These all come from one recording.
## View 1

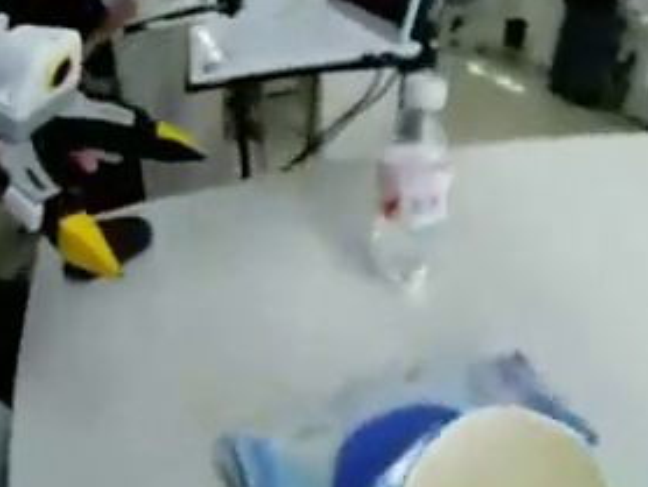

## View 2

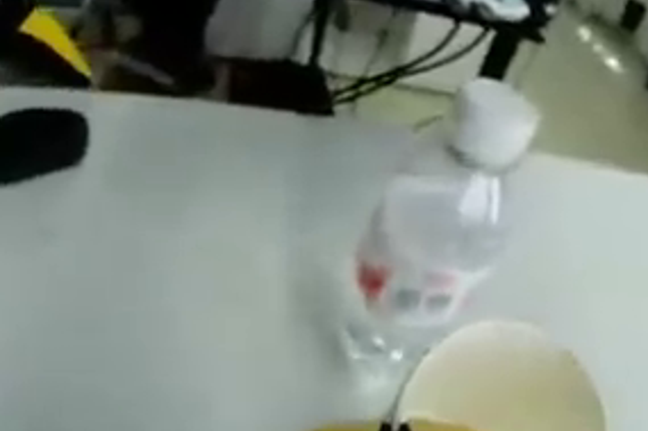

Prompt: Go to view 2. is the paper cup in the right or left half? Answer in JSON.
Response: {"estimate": "right"}

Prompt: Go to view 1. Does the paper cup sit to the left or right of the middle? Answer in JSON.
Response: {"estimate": "right"}

